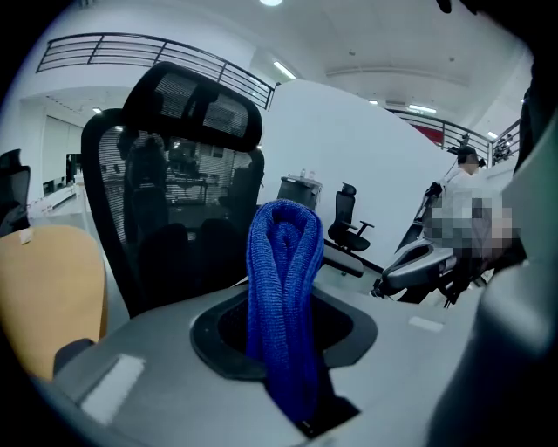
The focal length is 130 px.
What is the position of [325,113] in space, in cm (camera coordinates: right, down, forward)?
(86.5, -203.3, 206.9)

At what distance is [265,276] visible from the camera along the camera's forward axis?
84mm

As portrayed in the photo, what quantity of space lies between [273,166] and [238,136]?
2.916 m

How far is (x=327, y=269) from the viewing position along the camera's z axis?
1660mm

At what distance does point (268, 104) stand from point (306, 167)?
8.254 feet

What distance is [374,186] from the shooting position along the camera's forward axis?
174.1 cm

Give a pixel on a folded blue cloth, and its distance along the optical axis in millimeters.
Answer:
(283, 263), 101 millimeters

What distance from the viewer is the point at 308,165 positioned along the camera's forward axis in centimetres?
244.4

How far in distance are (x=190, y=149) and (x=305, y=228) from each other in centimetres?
34.0

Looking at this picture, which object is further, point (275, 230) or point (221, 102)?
point (221, 102)

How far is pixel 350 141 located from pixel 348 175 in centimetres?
60.1

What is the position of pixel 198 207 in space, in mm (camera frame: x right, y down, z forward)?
(-215, -30, 309)

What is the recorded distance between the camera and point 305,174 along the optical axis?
6.629 ft

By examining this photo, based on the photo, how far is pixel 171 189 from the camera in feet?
0.821

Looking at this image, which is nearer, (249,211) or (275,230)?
(275,230)

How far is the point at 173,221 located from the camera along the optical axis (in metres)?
0.263

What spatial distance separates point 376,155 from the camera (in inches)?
65.32

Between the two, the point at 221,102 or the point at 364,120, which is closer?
the point at 221,102
